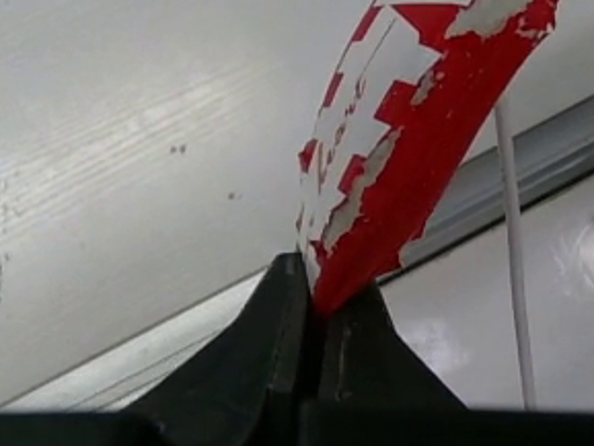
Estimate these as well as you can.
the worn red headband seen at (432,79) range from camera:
102 mm
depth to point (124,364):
486 mm
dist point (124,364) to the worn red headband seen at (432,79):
414 mm
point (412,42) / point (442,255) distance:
381 mm
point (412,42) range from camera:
104 mm
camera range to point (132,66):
465 mm
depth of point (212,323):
484 mm
